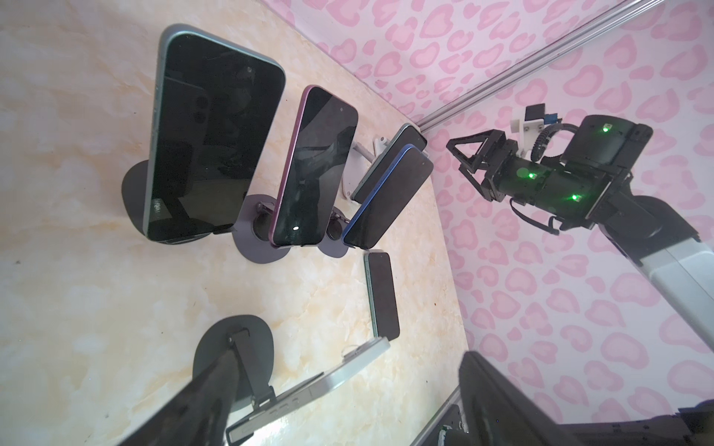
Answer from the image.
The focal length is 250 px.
Operator: Whats the length of the blue phone near [410, 169]
[A] 10.2 inches [B] 5.8 inches
Robot: B
Operator: At what distance from the camera does the dark phone stand near [135, 178] appear?
[A] 13.2 inches [B] 9.0 inches [C] 19.3 inches [D] 6.2 inches
Robot: B
Operator: What depth would a depth sensor at the camera report for the blue phone near [410, 169]?
[A] 12.3 inches [B] 22.2 inches [C] 72.0 inches [D] 40.0 inches
Robot: A
Operator: whats closer to the camera the teal phone near [378, 265] or the black stand near [239, 333]
[A] the black stand [B] the teal phone
Robot: A
